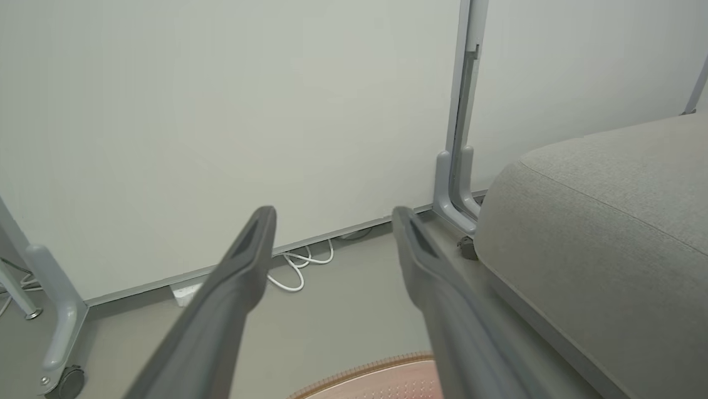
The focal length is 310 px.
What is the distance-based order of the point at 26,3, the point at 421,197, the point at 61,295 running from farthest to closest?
the point at 421,197
the point at 61,295
the point at 26,3

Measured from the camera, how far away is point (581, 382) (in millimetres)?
530

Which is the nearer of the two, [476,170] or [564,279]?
[564,279]

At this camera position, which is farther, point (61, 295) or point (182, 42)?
point (61, 295)

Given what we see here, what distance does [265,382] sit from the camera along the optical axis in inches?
22.37

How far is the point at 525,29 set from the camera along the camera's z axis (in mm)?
756

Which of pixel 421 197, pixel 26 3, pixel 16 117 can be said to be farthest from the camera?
pixel 421 197

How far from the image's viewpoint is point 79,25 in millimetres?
442

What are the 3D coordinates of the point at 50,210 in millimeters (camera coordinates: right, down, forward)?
(-582, 22, 543)

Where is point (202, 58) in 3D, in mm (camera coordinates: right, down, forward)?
(-274, -255, 530)

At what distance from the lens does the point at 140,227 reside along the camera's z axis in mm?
625

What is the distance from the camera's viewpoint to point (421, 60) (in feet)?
2.278

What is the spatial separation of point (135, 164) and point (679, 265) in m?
0.836

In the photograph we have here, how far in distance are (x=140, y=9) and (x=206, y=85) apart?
0.489 ft

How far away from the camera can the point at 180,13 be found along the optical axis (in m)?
0.488

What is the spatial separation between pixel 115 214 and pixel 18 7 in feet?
1.227

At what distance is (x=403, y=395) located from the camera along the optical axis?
46.2 centimetres

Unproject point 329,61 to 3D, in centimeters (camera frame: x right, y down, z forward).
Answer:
(-5.0, -28.4, 61.8)

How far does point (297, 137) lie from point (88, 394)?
2.155 ft

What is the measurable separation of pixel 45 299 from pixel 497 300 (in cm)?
116.0

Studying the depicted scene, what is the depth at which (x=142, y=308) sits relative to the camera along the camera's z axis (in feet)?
2.377

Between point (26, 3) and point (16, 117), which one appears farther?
point (16, 117)

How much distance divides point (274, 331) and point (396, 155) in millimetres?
509
